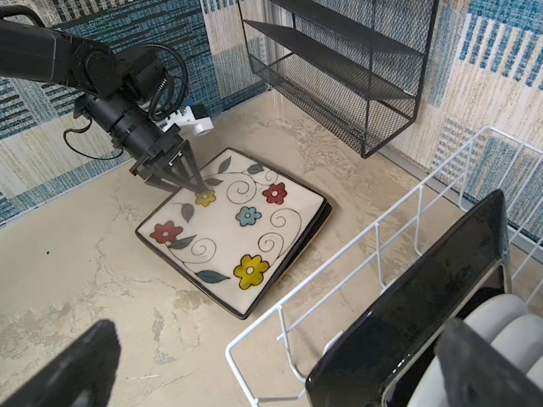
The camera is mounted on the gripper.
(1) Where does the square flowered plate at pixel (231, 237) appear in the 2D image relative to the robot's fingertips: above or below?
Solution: In the 2D image, the square flowered plate at pixel (231, 237) is above the robot's fingertips.
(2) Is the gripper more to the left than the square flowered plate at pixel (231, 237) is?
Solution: Nope
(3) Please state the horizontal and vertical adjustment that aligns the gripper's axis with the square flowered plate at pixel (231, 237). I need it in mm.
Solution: Move the gripper 77 mm to the left and 241 mm down.
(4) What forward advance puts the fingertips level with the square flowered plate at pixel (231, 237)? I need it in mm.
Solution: 337 mm along the approach axis.
